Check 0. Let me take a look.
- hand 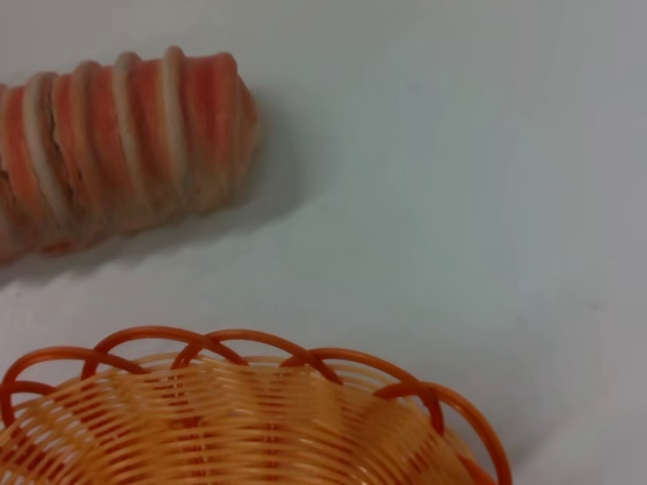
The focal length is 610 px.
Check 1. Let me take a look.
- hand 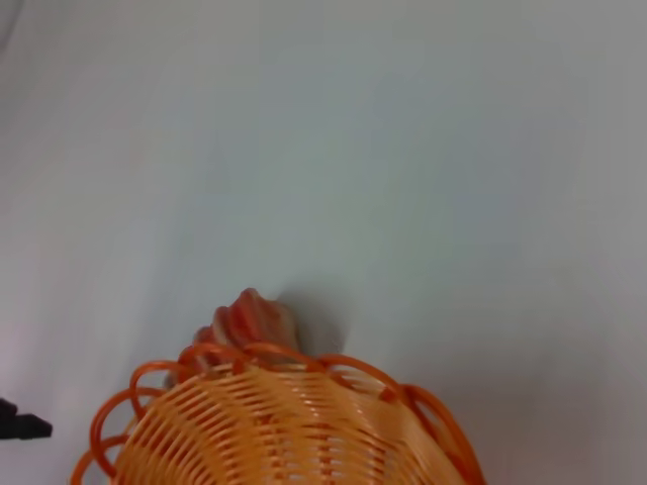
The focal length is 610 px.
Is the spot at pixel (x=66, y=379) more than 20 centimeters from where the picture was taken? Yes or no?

yes

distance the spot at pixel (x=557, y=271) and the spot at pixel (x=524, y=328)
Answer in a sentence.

The direct distance between the spot at pixel (x=557, y=271) and the spot at pixel (x=524, y=328) works out to 2.8 centimeters.

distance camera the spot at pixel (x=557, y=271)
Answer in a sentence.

In camera coordinates, the spot at pixel (x=557, y=271) has a depth of 25.8 centimeters.

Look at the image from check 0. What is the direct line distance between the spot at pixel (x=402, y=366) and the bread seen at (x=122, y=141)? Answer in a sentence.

Measured in 3D, the distance from the spot at pixel (x=402, y=366) to the bread seen at (x=122, y=141) is 12.2 centimeters.

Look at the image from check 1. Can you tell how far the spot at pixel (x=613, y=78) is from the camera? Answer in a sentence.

The spot at pixel (x=613, y=78) has a depth from the camera of 26.9 centimeters.

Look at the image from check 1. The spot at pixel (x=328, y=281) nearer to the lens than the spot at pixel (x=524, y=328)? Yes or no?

no

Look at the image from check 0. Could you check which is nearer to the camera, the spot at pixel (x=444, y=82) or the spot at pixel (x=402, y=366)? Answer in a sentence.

Checking the spot at pixel (x=444, y=82) against the spot at pixel (x=402, y=366), the one with less depth is the spot at pixel (x=402, y=366).

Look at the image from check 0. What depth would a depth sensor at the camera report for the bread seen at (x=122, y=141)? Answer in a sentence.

The bread seen at (x=122, y=141) appears at a camera distance of 20.6 centimeters.

